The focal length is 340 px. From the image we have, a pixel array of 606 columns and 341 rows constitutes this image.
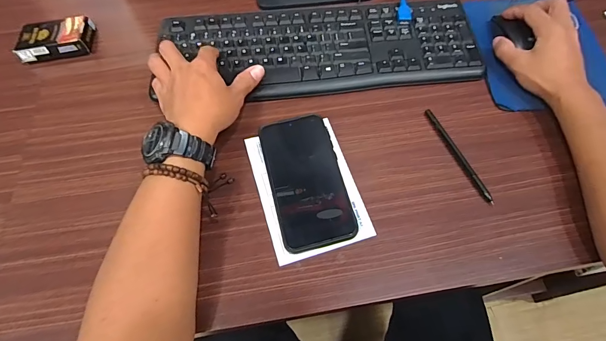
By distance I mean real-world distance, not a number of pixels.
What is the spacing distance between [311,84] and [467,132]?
20.7cm

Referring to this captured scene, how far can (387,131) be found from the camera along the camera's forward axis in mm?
421

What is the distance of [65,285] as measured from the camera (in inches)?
13.94

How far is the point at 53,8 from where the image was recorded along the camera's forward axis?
0.569 metres

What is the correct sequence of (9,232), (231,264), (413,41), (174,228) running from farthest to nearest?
(413,41) > (9,232) > (231,264) > (174,228)

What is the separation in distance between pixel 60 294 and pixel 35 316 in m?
0.027

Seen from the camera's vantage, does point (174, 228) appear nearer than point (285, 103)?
Yes

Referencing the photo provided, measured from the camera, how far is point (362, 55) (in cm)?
46.1

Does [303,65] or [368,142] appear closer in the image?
[368,142]

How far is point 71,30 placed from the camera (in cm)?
50.8

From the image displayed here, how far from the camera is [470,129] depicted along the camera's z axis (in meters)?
0.422

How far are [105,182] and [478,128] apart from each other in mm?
455

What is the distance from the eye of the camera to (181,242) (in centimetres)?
30.6

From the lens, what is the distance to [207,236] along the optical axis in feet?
1.203

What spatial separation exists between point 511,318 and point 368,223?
0.954 metres

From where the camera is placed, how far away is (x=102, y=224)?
387 millimetres

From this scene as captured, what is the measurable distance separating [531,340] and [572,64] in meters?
0.964

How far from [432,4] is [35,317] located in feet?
2.033

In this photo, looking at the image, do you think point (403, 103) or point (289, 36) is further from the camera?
point (289, 36)

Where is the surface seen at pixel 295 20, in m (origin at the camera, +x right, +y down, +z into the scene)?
(-0.010, -0.213, 0.500)

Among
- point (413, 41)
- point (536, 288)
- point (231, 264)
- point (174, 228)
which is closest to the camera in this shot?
point (174, 228)

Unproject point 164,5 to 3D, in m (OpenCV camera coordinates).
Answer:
(-0.217, -0.259, 0.567)

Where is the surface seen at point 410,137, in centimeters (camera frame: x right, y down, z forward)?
(13.4, -4.1, 41.7)
